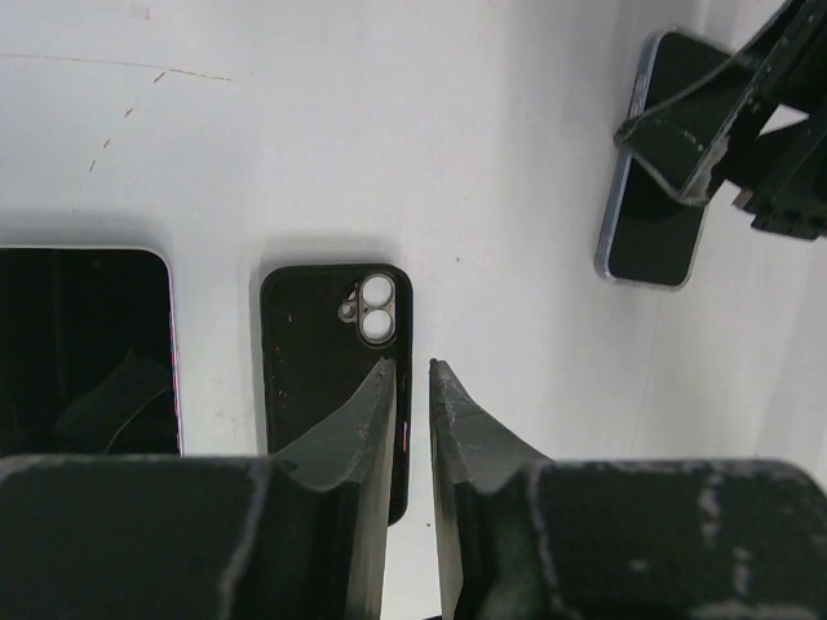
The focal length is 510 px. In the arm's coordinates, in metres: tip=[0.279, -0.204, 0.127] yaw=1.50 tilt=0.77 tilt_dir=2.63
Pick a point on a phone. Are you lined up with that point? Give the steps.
Phone: at (334, 319)
Where the gripper would land if it went straight down: (328, 308)
Offset right in the picture ≈ 0.002 m
Offset up in the picture ≈ -0.006 m
Picture right, in the arm's axes = (cos(yaw), sin(yaw)) = (cos(1.50), sin(1.50)) = (0.071, 0.997)
Picture up, in the arm's axes = (-sin(yaw), cos(yaw)) = (-0.997, 0.071)
Move = offset right · picture right + offset up · picture up = 0.002 · (0.071, 0.997) + (-0.006) · (-0.997, 0.071) = (0.006, 0.002) m
New position = tip + move = (0.279, -0.204) + (0.006, 0.002) = (0.285, -0.202) m
Length of the move = √(0.006² + 0.002²) = 0.006 m
Lined up (within 0.02 m)? 0.006 < 0.02, so yes
